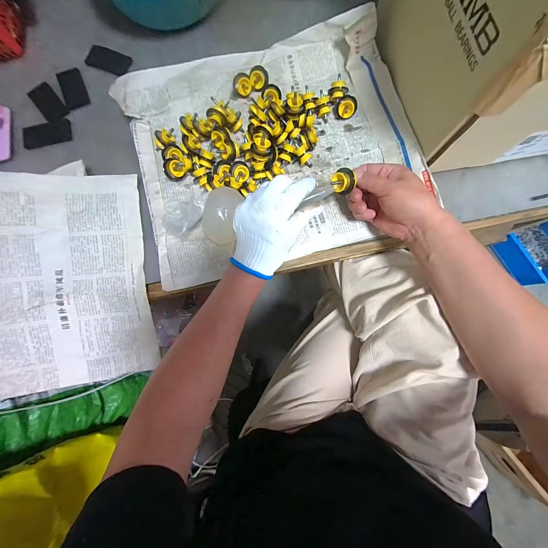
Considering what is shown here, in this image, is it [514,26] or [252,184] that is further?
[252,184]

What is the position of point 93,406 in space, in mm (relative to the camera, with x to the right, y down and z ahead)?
(-476, 348, 635)

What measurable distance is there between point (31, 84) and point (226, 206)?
47.0 cm

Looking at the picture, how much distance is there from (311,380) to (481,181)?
0.440 meters

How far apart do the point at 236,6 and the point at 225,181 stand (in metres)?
0.358

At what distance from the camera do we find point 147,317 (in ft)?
1.304

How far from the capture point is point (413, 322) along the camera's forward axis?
335 mm

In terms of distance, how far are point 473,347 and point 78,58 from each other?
80.3 centimetres

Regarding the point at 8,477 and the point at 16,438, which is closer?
the point at 8,477

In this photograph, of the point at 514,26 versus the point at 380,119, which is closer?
the point at 514,26

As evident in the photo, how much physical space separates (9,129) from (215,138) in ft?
1.236

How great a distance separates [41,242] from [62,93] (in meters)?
0.298

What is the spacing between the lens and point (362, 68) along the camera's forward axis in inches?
16.32

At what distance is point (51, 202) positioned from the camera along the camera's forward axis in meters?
0.367

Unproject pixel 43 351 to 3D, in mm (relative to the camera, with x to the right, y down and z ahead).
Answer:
(-351, 119, 368)

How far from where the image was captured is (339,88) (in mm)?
408

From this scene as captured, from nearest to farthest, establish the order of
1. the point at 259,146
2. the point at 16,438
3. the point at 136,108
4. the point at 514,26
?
the point at 514,26
the point at 259,146
the point at 136,108
the point at 16,438

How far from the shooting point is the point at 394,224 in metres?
0.337

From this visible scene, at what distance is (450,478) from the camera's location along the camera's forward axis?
0.333 metres

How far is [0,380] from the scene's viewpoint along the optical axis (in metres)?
0.352

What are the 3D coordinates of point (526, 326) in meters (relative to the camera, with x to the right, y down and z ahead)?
(0.262, 0.054, 0.250)

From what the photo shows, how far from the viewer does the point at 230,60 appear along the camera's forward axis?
0.422m

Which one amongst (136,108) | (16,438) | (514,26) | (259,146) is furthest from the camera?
(16,438)
